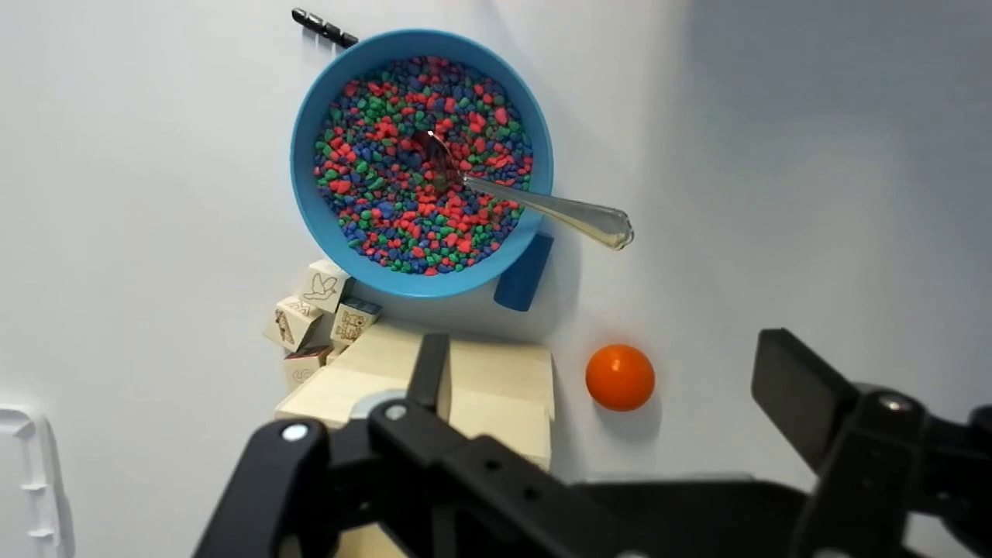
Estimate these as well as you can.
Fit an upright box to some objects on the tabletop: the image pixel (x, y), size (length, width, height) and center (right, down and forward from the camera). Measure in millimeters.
1. orange ball: [619, 377], [50, 42, 45], [96, 73, 443] mm

